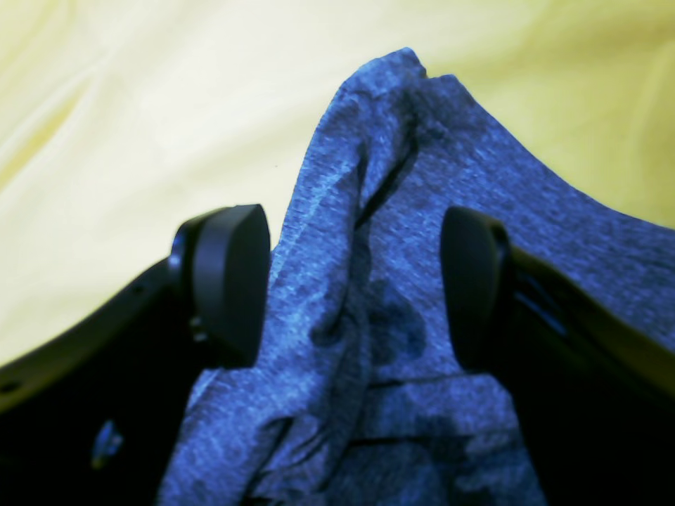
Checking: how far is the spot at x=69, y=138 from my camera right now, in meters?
Looks like 0.296 meters.
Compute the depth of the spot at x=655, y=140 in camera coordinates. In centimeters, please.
The depth is 14.4 centimeters.
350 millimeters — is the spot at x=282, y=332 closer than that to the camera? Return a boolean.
True
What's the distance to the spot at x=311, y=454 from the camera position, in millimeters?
About 158 millimeters.
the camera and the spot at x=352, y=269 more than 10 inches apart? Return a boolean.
False
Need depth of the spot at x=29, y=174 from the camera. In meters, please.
It's roughly 0.308 meters from the lens.
